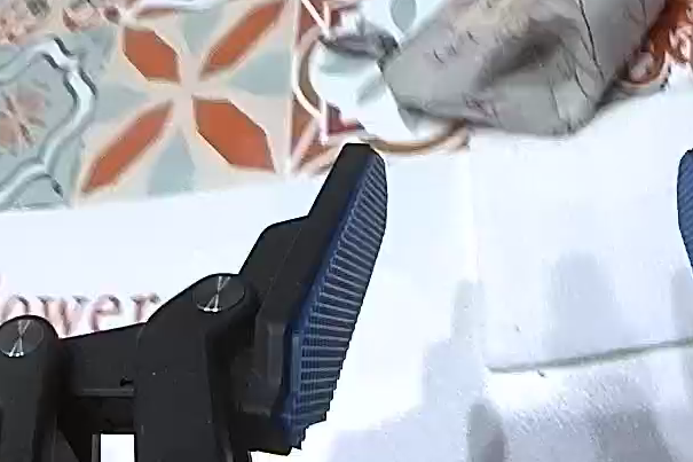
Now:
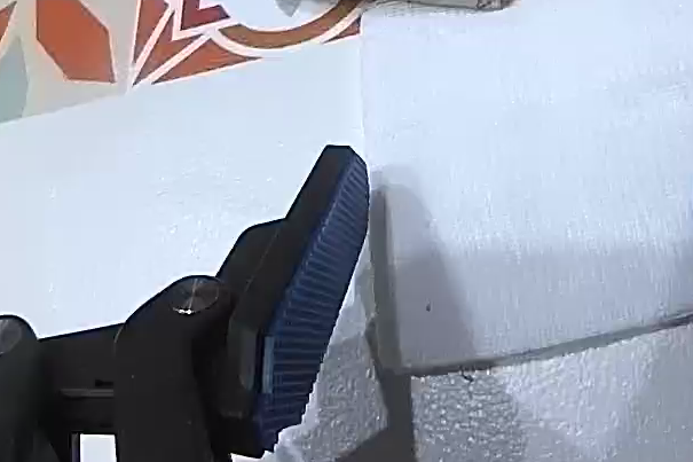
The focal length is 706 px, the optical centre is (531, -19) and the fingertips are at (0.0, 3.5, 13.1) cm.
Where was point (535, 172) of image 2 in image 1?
[590, 245]
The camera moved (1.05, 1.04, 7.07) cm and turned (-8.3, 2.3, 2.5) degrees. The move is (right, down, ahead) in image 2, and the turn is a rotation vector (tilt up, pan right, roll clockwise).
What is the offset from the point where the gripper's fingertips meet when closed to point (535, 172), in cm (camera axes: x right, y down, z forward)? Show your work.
In image 1: (590, 245)
Lens distortion: too large to triangulate
Estimated depth ≈ 13.0 cm
Right of the camera = (x − centre x) × depth / focal length = (535 − 531) × 13.0 / 706 = 0.1 cm
Down from the camera = (y − centre y) × depth / focal length = (172 − (-19)) × 13.0 / 706 = 3.5 cm
From the fingertips = (right, down, depth) − fingertips = (0.1, 3.5, 13.0) − (0.0, 3.5, 13.1) = (0.1, 0.0, -0.1) cm
Is that point where the fingertips would close? yes
